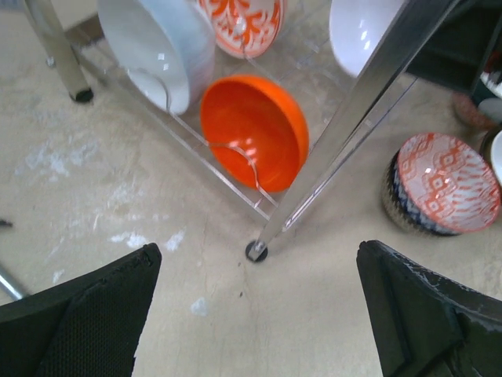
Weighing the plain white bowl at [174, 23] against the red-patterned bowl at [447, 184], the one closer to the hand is the plain white bowl.
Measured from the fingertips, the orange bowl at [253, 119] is 18.7 cm away.
